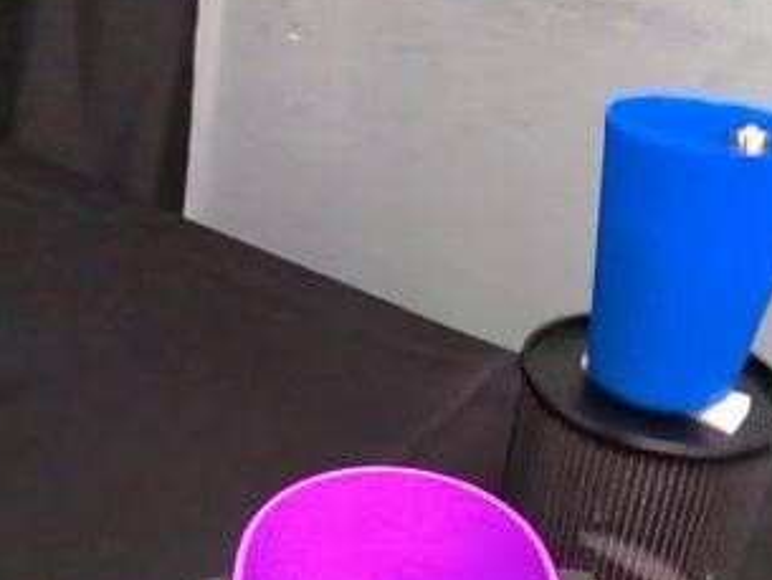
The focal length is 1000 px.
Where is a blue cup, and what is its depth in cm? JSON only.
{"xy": [712, 181], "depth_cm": 25.4}
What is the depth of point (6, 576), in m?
0.342
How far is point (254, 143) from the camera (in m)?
1.019
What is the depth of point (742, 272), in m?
0.267
